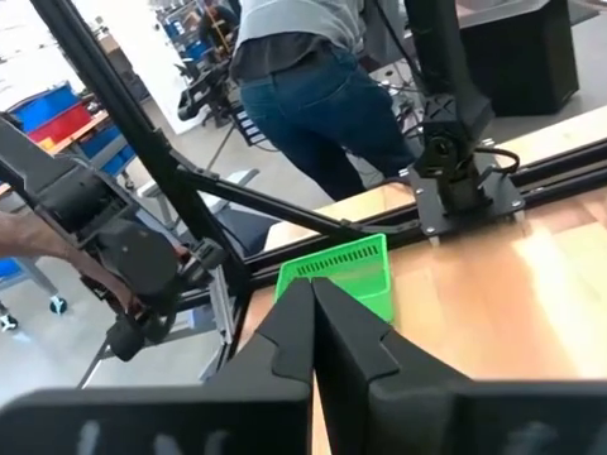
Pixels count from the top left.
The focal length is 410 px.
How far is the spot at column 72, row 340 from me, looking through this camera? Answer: 258.8cm
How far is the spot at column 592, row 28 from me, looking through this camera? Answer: 286.7cm
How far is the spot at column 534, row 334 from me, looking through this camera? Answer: 40.2cm
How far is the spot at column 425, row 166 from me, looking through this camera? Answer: 53.0cm
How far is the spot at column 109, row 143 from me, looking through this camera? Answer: 354.0cm
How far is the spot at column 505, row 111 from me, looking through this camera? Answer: 237.6cm
